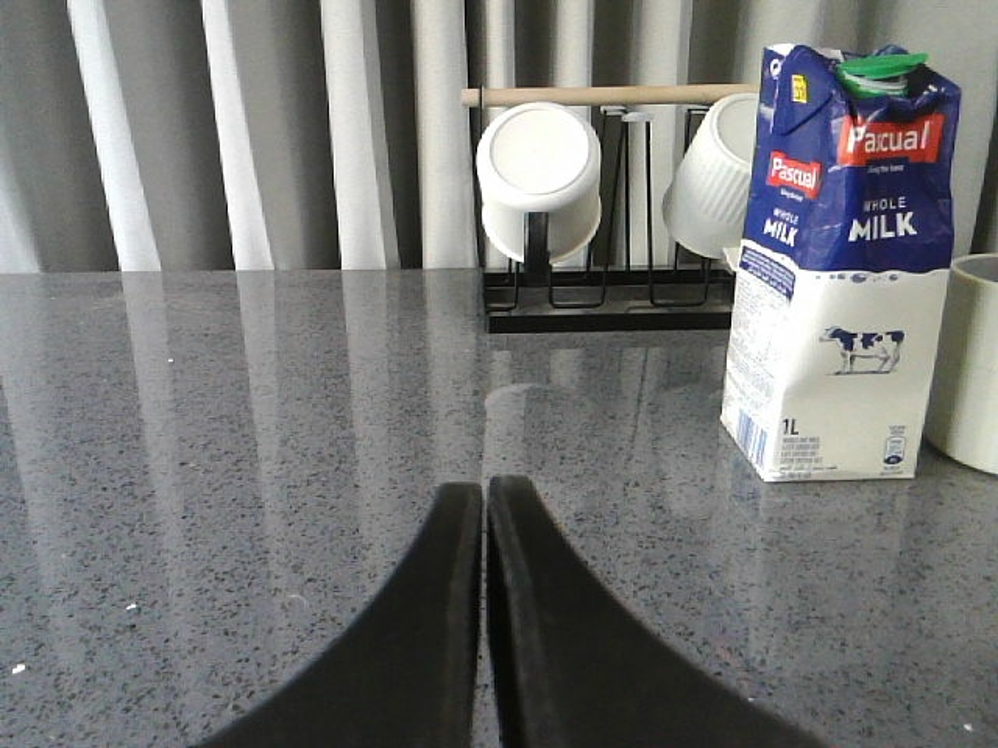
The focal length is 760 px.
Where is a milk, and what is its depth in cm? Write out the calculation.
Location: (841, 265)
Endpoints: (818, 478), (870, 54)
Size in the image = sqrt((870 - 818)^2 + (478 - 54)^2) = 427 px
Physical size ≈ 19.2 cm
Distance from the camera = focal length * physical size / size in the image = 760 * 19.2 / 427 = 34.2 cm
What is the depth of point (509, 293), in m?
0.666
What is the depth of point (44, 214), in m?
0.772
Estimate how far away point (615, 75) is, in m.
0.738
